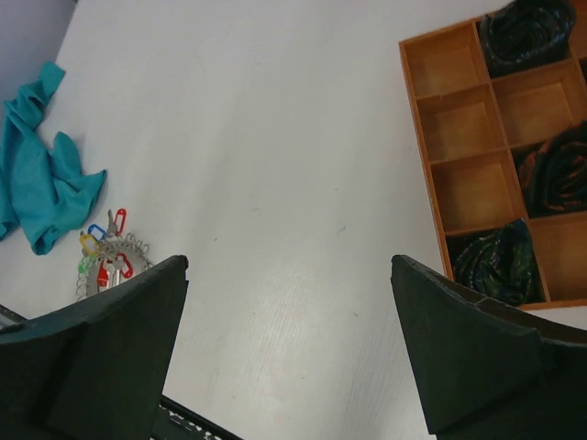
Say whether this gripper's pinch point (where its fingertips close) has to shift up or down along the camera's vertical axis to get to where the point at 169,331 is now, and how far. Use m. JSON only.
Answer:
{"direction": "down", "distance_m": 0.023}

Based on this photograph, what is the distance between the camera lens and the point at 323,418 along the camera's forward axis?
449 mm

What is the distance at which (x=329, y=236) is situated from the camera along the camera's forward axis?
492 mm

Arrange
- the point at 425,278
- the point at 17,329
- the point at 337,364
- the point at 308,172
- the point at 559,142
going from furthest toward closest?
the point at 308,172 → the point at 337,364 → the point at 559,142 → the point at 425,278 → the point at 17,329

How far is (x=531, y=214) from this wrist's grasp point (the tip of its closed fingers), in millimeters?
328

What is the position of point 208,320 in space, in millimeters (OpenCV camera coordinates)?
(-126, 148, 533)

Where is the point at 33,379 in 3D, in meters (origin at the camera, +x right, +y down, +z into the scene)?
(-0.044, 0.027, 0.060)

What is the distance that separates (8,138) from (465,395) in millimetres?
948

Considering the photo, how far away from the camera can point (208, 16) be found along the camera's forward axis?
2.146 ft

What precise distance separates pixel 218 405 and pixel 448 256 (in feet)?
1.216

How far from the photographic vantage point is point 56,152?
68.4 centimetres

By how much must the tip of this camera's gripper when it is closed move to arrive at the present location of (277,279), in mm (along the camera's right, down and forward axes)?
(-21, 65, 358)

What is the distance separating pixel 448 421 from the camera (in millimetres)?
97

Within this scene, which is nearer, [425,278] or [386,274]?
[425,278]

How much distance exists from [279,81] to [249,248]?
0.271 meters

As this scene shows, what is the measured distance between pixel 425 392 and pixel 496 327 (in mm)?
49

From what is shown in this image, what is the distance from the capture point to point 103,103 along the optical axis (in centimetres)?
70.9

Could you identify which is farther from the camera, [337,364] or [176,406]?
[176,406]

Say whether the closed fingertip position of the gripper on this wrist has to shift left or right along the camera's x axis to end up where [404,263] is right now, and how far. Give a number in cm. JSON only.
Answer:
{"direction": "right", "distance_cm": 4.3}

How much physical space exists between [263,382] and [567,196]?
0.416 m

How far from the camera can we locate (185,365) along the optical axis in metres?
0.532

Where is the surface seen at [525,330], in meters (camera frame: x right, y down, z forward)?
(0.047, 0.022, 0.072)

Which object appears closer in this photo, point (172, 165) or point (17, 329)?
point (17, 329)

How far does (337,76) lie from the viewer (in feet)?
1.757

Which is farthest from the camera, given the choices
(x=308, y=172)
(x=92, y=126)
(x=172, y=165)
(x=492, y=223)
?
(x=92, y=126)

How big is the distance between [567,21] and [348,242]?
1.110 feet

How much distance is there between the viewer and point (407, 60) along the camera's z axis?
17.79 inches
